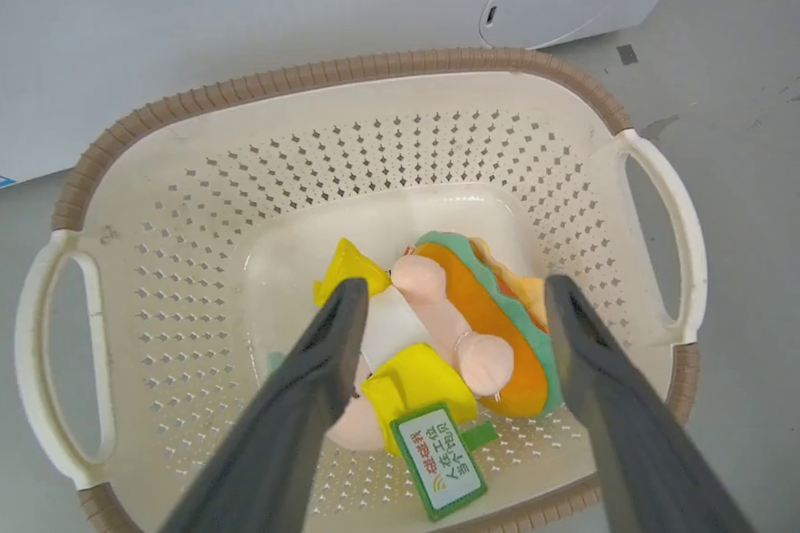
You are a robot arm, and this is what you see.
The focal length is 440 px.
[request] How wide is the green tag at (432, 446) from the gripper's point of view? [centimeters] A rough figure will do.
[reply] 3 cm
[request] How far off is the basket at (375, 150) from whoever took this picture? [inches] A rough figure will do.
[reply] 12 in
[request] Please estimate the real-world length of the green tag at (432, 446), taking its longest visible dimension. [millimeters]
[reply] 52 mm
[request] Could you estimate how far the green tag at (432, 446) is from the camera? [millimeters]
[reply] 230 mm
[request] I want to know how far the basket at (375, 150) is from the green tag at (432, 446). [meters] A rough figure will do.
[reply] 0.19 m
